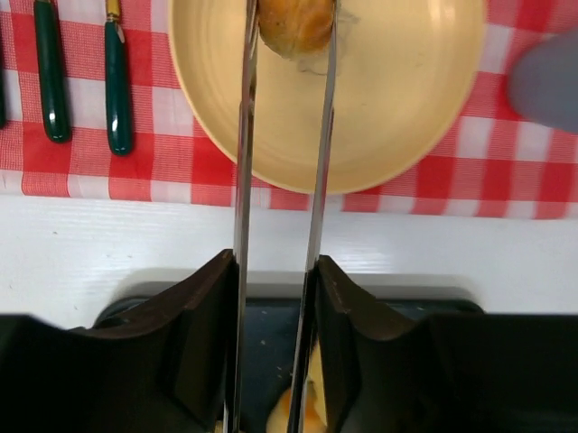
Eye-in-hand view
[request] Should a rope on the dark green handle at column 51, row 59 be pulled rightwards to centre it in the frame?
[reply] yes
[request] Turning the photo 90 degrees so its right edge becomes the bottom, would the dark green handle be above or below the gripper?
[reply] above
